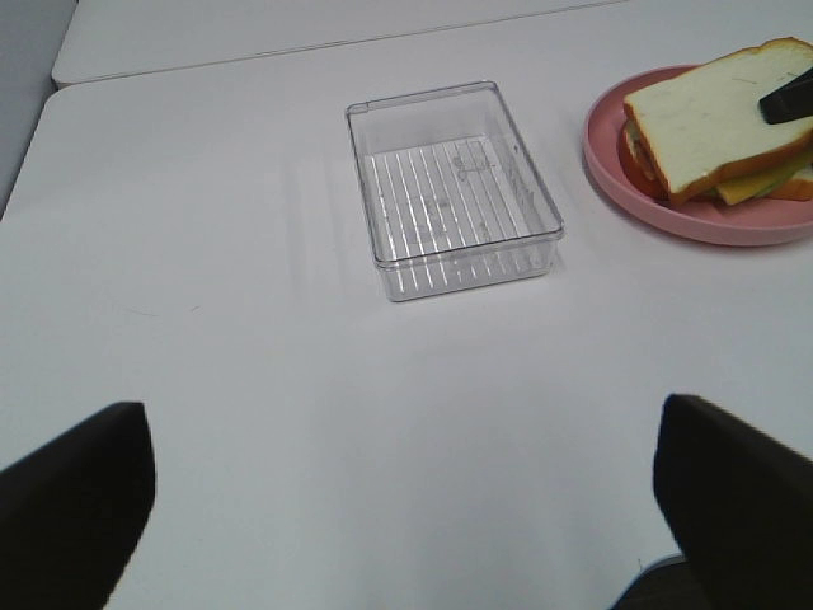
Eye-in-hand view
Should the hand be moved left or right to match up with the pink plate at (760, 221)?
right
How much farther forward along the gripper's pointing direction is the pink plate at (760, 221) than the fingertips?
about 13.9 in
